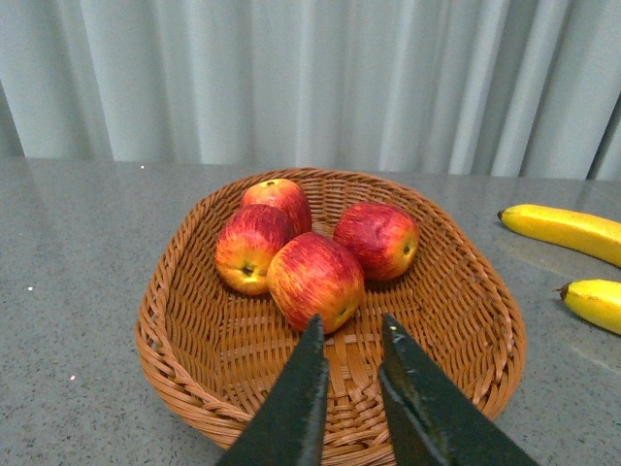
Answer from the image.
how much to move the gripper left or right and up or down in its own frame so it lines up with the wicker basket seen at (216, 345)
left: 7.7 cm / down: 13.9 cm
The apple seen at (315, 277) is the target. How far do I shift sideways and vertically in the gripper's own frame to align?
left: 0.5 cm / down: 8.2 cm
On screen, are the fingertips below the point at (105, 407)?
no
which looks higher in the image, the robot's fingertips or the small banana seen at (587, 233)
the small banana seen at (587, 233)
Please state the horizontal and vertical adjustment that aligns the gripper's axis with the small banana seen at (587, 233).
right: 29.5 cm / down: 13.5 cm
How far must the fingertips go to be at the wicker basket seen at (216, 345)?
20.4 cm
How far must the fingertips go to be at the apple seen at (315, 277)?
15.8 cm
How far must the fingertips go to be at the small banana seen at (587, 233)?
43.5 cm
